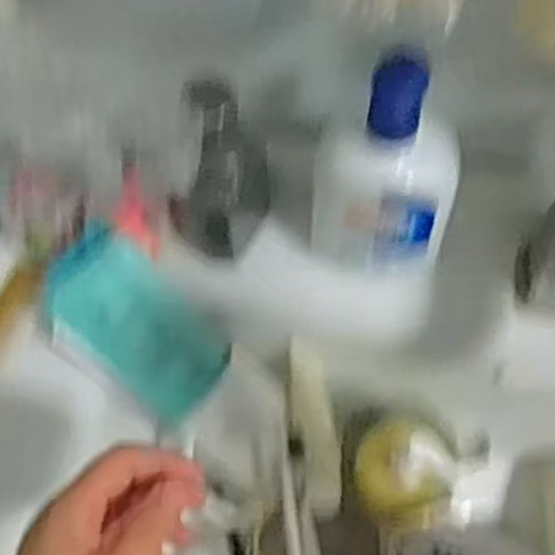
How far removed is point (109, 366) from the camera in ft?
1.882

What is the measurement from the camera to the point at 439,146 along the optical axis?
51.7 cm

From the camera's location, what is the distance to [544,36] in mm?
412

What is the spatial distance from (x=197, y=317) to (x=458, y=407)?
0.203 m

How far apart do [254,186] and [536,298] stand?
0.214 m

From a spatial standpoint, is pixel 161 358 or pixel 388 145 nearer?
pixel 388 145

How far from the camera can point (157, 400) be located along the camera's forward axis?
0.582 m

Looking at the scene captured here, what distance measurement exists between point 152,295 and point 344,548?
226 mm

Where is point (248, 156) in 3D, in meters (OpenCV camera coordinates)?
(-0.019, -0.079, 0.537)

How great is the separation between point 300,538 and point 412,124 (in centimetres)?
29.6

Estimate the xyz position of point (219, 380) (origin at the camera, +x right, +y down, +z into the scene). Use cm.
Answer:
(-4.1, 7.4, 60.0)

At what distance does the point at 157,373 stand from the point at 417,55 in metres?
0.279

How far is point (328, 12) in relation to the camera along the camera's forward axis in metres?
0.374

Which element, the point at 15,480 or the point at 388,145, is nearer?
the point at 388,145

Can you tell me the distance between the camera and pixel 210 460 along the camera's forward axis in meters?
0.604

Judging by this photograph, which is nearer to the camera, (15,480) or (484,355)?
(15,480)

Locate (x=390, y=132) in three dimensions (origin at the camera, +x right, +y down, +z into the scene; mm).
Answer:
(65, -84, 481)

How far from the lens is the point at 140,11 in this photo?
1.629 ft

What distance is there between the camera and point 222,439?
0.601 metres

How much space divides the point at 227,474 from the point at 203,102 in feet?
0.909

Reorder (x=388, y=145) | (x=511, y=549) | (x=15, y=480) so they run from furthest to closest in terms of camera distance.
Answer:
(x=511, y=549) > (x=15, y=480) > (x=388, y=145)

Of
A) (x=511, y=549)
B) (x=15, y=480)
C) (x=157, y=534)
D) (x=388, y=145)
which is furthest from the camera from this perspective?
(x=511, y=549)

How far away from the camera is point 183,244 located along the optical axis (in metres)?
0.597
